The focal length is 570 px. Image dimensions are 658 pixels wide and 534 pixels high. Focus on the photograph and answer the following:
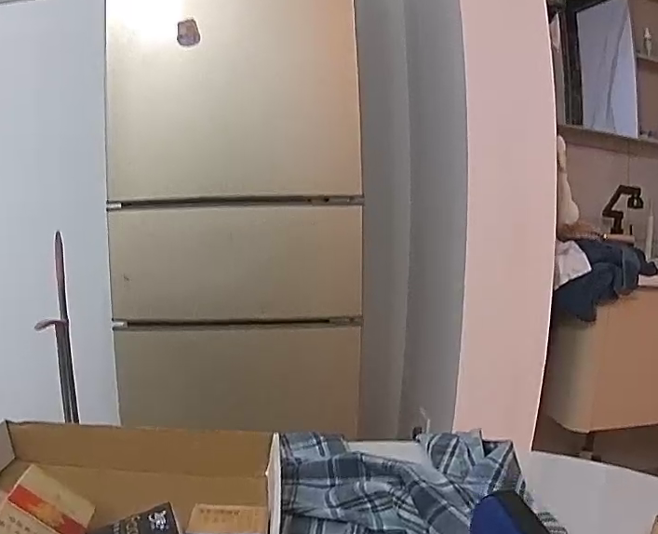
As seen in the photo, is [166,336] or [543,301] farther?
[543,301]

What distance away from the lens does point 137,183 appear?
42.89 inches

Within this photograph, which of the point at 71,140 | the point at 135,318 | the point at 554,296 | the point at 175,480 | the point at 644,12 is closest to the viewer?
the point at 175,480

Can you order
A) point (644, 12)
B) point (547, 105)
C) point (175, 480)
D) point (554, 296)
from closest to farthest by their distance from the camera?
1. point (175, 480)
2. point (547, 105)
3. point (554, 296)
4. point (644, 12)

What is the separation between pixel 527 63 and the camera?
1.25 metres

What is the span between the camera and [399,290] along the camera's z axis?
1736mm

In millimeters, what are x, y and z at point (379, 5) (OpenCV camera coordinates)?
(180, -807, 1637)

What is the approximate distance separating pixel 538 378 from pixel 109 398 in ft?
4.06

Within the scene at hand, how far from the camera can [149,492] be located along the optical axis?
40.1 cm

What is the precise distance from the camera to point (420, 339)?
1602 millimetres

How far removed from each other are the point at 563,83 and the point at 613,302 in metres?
0.79

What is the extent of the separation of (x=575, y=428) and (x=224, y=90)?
1.19 metres

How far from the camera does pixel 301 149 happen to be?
44.42 inches

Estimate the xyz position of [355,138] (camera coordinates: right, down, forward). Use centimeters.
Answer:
(5.7, -26.1, 114.3)

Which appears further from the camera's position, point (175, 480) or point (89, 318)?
point (89, 318)

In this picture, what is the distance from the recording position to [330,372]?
3.862 feet

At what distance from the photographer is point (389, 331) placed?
1.75 metres

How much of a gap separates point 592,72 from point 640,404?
3.651 feet

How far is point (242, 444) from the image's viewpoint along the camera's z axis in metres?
0.44

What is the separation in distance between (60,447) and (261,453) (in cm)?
17.2

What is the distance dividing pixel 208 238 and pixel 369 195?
27.31 inches

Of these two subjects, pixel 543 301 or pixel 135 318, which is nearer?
pixel 135 318

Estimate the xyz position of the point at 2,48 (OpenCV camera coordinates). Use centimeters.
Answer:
(-96.6, -70.7, 146.5)
